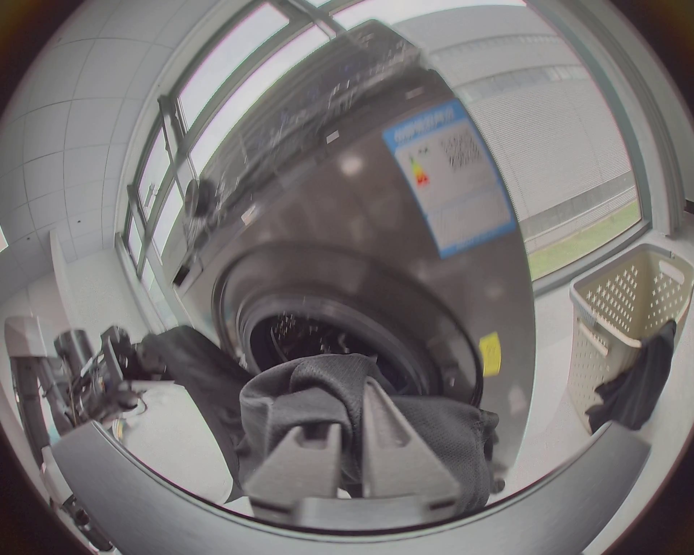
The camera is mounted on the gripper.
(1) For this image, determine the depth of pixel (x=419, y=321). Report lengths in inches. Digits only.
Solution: 7.3
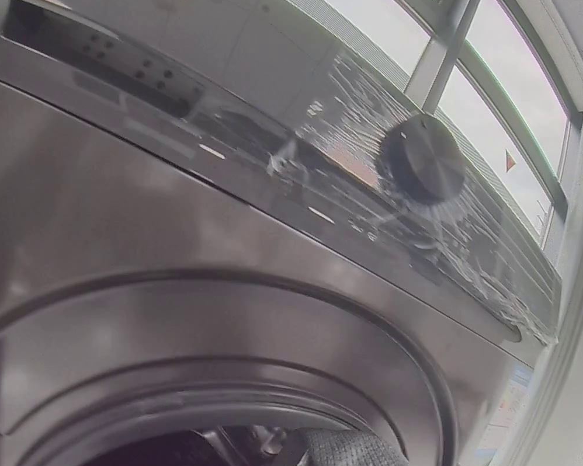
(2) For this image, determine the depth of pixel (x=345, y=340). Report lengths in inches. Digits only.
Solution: 7.3
